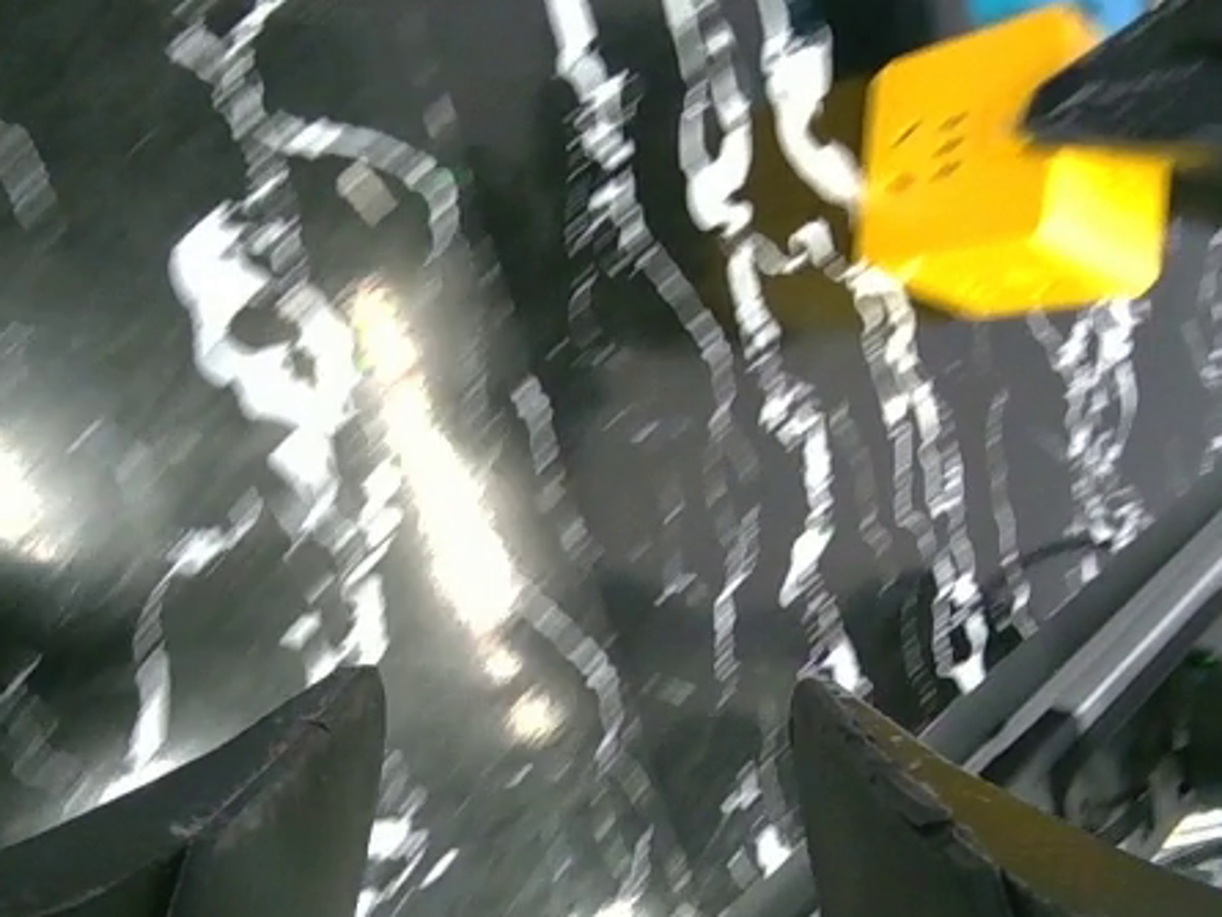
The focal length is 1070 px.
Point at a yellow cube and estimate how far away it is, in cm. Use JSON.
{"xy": [992, 221], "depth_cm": 27.0}
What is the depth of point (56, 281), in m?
0.18
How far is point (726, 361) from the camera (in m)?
0.28
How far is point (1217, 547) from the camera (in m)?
0.49
